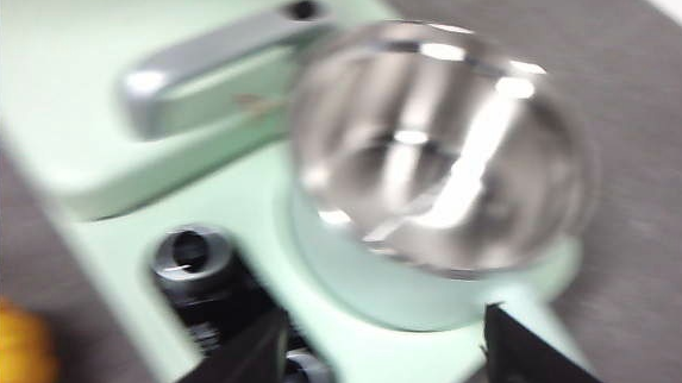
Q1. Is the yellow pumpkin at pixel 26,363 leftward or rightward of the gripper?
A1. Left

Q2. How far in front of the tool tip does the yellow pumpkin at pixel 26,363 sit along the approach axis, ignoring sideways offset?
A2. 0.120 meters

